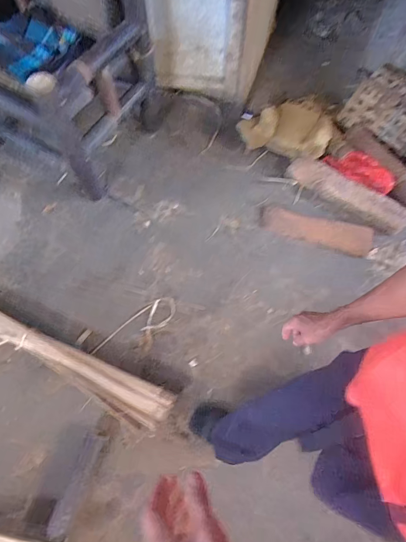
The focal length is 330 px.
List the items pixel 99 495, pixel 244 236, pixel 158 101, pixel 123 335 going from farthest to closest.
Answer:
pixel 158 101 > pixel 244 236 > pixel 123 335 > pixel 99 495

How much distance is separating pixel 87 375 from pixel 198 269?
53.5 cm

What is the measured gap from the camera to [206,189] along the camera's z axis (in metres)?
1.414

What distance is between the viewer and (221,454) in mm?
924

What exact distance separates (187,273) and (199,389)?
0.423 m

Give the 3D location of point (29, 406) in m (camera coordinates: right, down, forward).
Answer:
(-0.567, 0.443, 1.073)

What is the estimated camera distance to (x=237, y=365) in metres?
1.114

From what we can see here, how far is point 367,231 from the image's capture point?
1.299 meters

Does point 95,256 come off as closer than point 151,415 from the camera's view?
No

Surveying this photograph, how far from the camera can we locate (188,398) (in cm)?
107.0

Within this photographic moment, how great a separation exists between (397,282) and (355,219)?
39.06 inches

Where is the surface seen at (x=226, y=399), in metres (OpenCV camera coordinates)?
(0.079, 0.432, 1.071)

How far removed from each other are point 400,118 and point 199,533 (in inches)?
67.12

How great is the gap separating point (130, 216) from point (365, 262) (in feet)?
3.145

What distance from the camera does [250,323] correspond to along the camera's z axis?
1.180m

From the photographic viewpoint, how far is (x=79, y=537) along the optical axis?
90.4cm

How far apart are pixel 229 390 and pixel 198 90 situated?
1.260 m

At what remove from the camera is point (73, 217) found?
4.321 feet

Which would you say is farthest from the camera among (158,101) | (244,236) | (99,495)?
(158,101)

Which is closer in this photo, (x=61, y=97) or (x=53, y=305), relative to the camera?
(x=61, y=97)

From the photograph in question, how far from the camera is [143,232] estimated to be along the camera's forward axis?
135.7 centimetres

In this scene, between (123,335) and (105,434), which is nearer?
(105,434)

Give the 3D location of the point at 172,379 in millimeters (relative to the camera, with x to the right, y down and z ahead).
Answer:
(-103, 366, 1087)
